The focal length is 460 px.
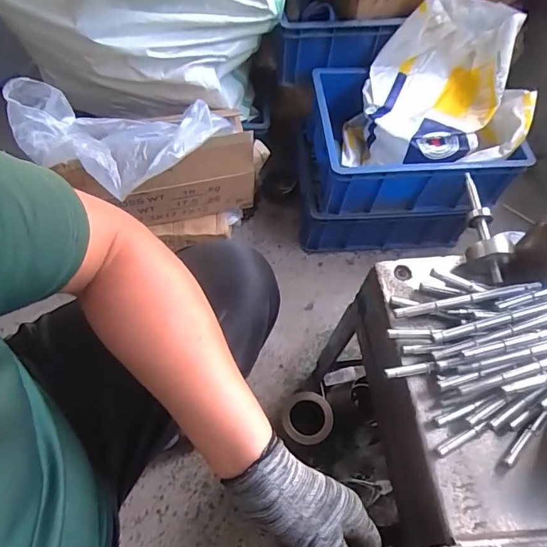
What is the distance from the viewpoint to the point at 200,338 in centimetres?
41.3

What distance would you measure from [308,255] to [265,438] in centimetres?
71.9

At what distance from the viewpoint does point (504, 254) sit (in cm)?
54.3

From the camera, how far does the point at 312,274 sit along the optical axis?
1.071 meters

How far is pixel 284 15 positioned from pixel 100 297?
29.61 inches

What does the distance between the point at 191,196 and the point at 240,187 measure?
0.343ft

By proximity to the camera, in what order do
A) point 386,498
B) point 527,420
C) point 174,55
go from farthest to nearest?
point 174,55, point 386,498, point 527,420

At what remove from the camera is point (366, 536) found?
407 millimetres

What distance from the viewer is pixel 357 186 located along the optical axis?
906 millimetres

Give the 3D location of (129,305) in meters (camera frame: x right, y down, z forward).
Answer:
(-0.128, 0.029, 0.403)

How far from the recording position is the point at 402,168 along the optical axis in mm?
882

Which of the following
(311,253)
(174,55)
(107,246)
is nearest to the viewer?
(107,246)

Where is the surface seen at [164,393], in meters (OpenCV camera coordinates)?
(-0.099, 0.109, 0.410)

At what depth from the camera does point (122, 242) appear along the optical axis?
41.2 cm

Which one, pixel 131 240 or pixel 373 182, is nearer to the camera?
pixel 131 240

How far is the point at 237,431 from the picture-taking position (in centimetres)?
39.0

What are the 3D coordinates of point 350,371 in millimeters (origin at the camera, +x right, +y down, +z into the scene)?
(156, 198, 926)

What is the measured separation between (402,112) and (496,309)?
0.586 meters

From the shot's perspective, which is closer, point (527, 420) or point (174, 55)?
point (527, 420)

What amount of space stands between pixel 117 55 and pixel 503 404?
0.863m

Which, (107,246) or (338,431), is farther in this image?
(338,431)

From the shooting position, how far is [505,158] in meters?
0.894

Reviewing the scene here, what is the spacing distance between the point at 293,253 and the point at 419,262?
0.526 m
